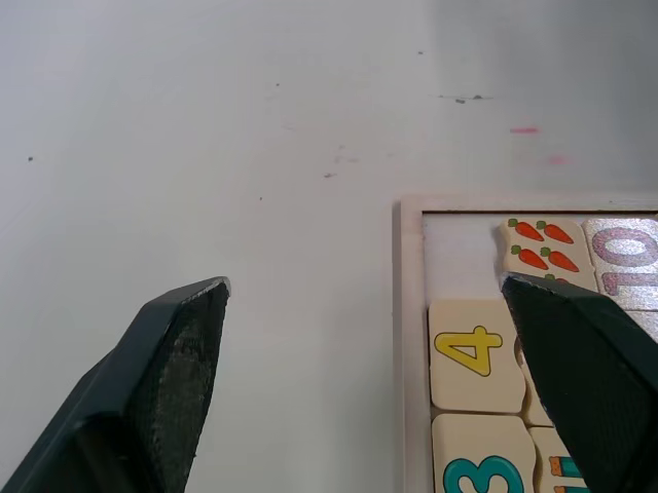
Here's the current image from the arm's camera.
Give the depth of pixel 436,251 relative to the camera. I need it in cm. 15.1
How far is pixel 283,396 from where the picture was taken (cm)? 13.1
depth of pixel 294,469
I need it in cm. 12.1
